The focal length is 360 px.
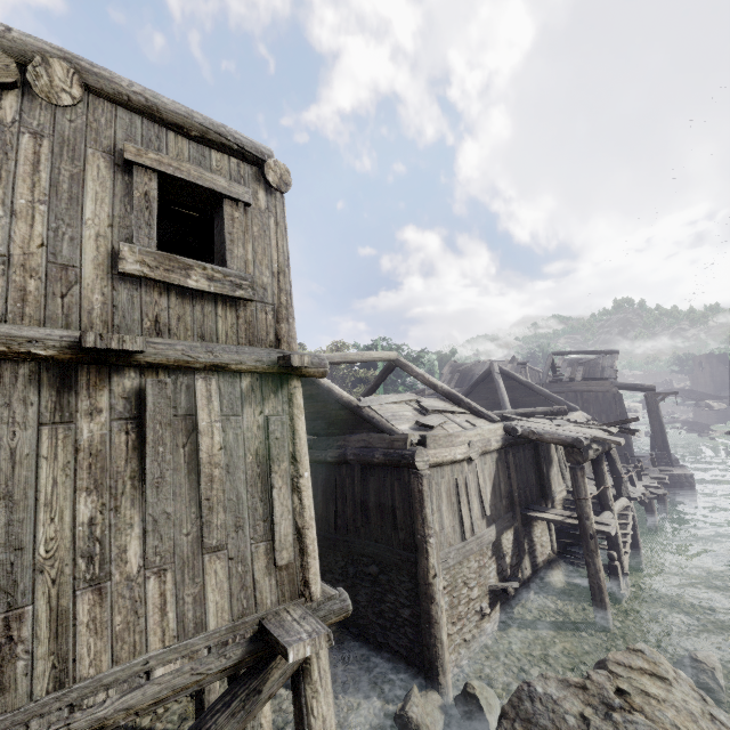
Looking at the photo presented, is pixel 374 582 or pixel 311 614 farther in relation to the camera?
pixel 374 582

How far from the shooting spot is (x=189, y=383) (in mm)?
3719

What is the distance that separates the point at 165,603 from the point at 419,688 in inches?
309

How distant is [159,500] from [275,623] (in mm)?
1679

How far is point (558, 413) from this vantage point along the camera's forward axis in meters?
15.5

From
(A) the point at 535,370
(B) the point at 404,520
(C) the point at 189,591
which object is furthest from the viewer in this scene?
(A) the point at 535,370

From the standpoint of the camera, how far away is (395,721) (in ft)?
23.4

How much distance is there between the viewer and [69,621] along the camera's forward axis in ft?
9.29

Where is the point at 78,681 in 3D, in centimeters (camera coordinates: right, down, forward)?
(-220, 243, 280)

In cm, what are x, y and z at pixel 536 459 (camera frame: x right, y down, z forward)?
(658, 361, 1400)

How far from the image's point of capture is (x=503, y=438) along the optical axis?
12.3 metres

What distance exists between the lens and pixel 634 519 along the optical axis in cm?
1363

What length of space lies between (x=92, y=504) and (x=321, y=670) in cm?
292

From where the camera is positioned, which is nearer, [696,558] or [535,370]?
[696,558]

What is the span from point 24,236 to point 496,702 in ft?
35.9

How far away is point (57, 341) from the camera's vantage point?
119 inches

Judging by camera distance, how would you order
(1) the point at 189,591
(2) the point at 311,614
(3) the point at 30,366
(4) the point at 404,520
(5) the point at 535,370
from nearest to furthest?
(3) the point at 30,366 < (1) the point at 189,591 < (2) the point at 311,614 < (4) the point at 404,520 < (5) the point at 535,370

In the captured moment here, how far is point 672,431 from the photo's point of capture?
4991 cm

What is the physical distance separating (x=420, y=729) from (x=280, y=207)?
9.51m

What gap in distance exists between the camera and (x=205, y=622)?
344cm

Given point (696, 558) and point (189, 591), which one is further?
point (696, 558)

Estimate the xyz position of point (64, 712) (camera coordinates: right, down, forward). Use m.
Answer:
(-2.20, 2.54, 2.67)

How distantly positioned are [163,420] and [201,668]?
224 centimetres
